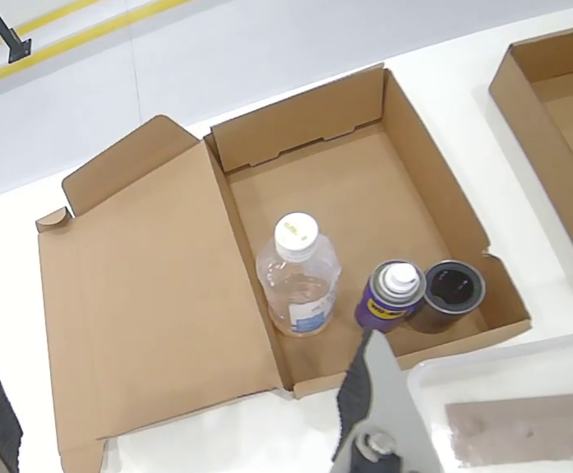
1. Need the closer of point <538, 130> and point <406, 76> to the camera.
point <538, 130>
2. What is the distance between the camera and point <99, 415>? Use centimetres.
37.8 centimeters
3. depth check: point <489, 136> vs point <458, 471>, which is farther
point <489, 136>
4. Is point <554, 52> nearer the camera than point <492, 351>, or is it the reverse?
point <492, 351>
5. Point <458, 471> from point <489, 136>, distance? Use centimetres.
37.9 centimeters
